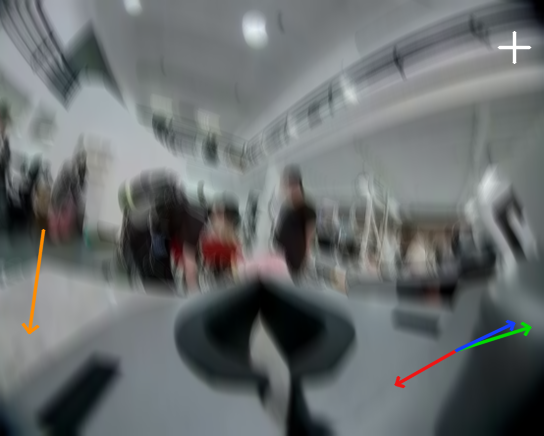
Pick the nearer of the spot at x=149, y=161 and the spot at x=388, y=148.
the spot at x=388, y=148
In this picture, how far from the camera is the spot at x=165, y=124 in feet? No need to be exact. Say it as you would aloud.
twelve feet
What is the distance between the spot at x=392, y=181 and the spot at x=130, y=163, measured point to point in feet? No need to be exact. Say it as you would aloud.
twenty feet
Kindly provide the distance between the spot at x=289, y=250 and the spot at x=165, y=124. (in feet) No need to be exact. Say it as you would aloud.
eighteen feet
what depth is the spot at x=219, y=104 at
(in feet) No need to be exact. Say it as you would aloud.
seventeen feet
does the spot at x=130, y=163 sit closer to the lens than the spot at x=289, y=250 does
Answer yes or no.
no
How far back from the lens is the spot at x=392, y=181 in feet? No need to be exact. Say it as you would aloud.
ten feet
